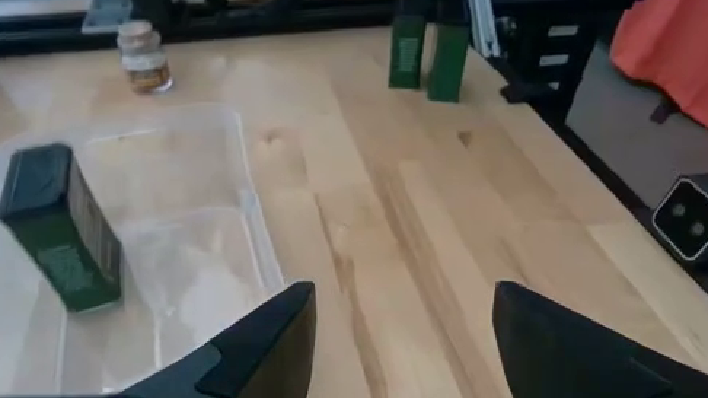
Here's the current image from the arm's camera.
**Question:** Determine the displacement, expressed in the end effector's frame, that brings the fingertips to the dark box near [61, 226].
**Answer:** Left: 6.4 in, then down: 1.0 in, then forward: 5.0 in

